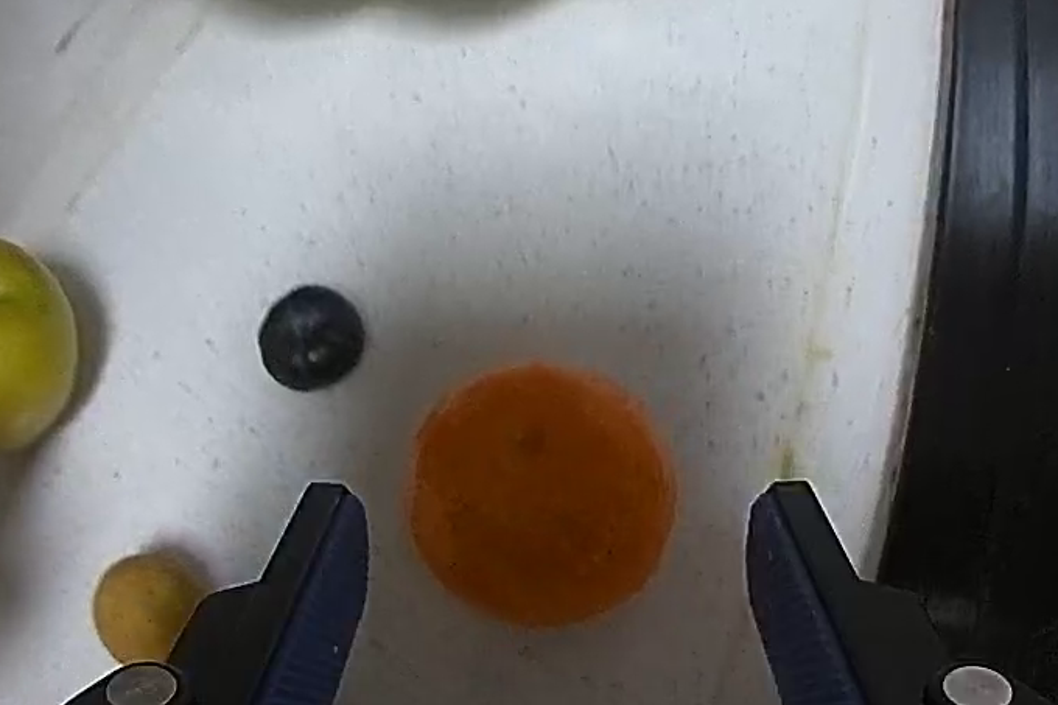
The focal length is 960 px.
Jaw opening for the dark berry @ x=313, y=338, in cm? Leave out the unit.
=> 2.3
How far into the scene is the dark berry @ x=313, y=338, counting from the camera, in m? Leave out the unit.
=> 0.186
